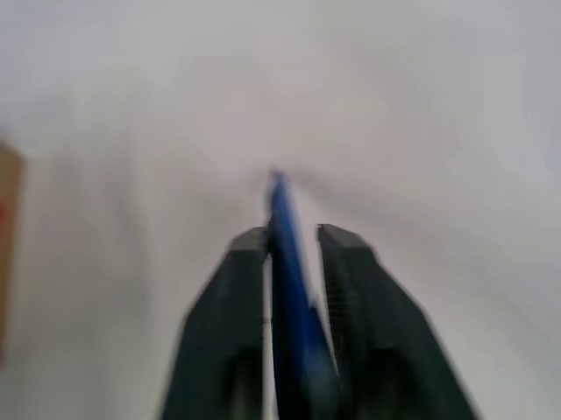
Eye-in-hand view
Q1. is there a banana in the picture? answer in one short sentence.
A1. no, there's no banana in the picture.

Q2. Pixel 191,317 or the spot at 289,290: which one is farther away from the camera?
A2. spot at 289,290

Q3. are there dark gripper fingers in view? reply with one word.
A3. yes

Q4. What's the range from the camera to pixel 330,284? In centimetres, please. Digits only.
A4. 7.8

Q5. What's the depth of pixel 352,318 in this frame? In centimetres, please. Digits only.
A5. 6.3

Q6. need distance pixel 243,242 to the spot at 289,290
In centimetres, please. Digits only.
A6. 1.6

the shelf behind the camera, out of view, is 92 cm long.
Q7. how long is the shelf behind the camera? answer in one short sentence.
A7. the shelf is 92 cm long.

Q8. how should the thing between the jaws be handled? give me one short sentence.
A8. keep a gentle, steady hold on the slim blue object so it doesn't slip or twist.

